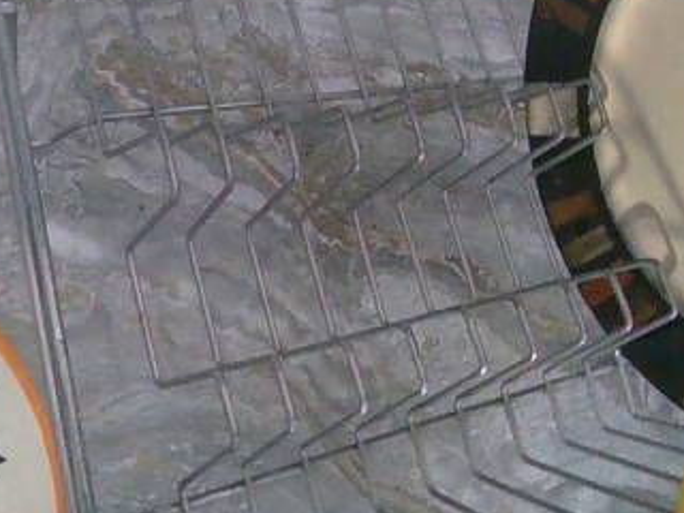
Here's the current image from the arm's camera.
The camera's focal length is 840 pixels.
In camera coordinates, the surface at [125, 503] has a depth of 32.1 cm.
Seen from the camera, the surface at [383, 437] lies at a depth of 37.7 cm.
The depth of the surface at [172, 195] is 35.2 cm.
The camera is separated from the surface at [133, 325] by 33.8 cm.
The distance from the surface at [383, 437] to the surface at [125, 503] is 11.6 cm.
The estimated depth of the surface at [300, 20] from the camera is 41.3 cm.
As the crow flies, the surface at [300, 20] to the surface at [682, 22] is 17.3 cm.
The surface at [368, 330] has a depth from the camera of 38.2 cm.
